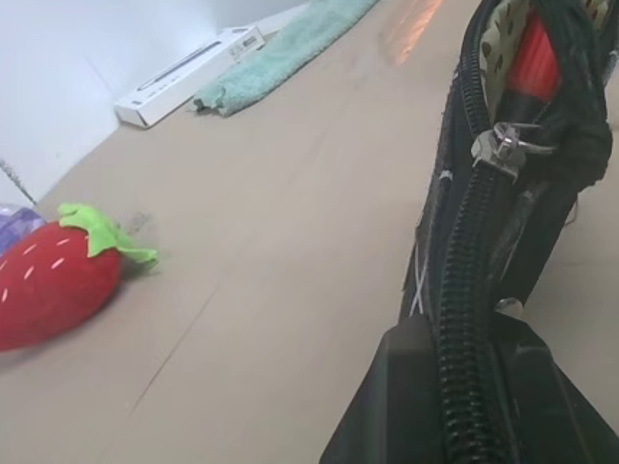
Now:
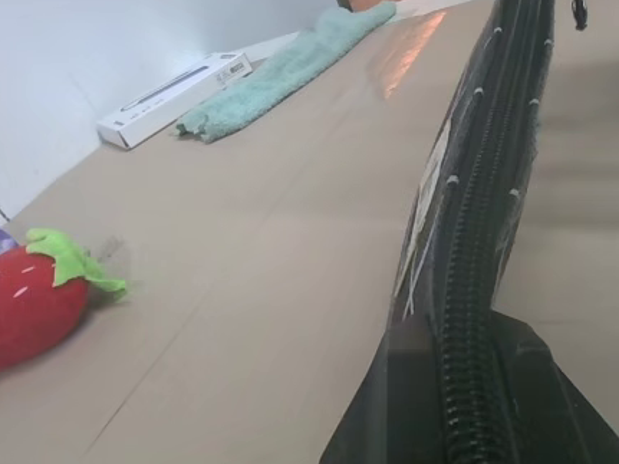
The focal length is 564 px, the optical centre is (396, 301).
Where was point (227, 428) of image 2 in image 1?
[265, 383]
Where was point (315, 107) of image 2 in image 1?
[330, 74]
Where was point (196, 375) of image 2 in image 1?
[230, 336]
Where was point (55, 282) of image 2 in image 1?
[89, 253]
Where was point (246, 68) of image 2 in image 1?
[258, 41]
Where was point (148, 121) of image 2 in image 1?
[166, 98]
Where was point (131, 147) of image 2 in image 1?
[150, 125]
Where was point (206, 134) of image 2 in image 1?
[223, 107]
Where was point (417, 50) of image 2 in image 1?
[430, 13]
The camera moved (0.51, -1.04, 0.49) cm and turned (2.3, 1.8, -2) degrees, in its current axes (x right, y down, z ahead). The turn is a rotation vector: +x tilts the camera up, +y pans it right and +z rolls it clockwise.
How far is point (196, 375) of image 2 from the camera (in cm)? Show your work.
Same point in image 1: (230, 336)
Lens distortion: small
Without the rotation = (230, 336) rotated by (-2.3, -1.8, 2) degrees = (208, 353)
Shift in y = 353 - 375 = -22 px
Pixels from centre = 353 - 301 = 52 px
Depth = (focal length · move down - pixels from centre · move ahead) / shift = (564 · (-1.04) - 52 · 0.49) / (-22) = (-586.56 - 25.48) / (-22) = -612.04 / (-22) = 27.8 cm
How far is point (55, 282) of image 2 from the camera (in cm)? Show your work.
Same point in image 1: (89, 253)
Lens distortion: small
Without the rotation = (89, 253) rotated by (-2.3, -1.8, 2) degrees = (68, 264)
Shift in y = 264 - 282 = -18 px
Pixels from centre = 264 - 301 = -37 px
Depth = (focal length · move down - pixels from centre · move ahead) / shift = (564 · (-1.04) - (-37) · 0.49) / (-18) = (-586.56 - (-18.13)) / (-18) = -568.43 / (-18) = 31.6 cm
